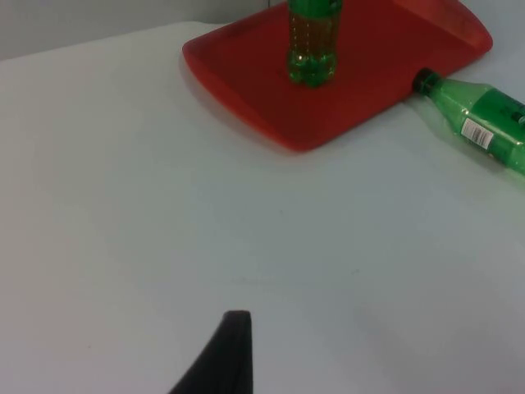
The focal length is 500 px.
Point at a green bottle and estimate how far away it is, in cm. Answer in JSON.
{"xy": [487, 118], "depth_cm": 52.5}
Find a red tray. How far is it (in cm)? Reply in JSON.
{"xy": [390, 38], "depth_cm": 70.3}
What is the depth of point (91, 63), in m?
0.677
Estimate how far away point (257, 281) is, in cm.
45.8
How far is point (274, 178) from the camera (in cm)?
54.0
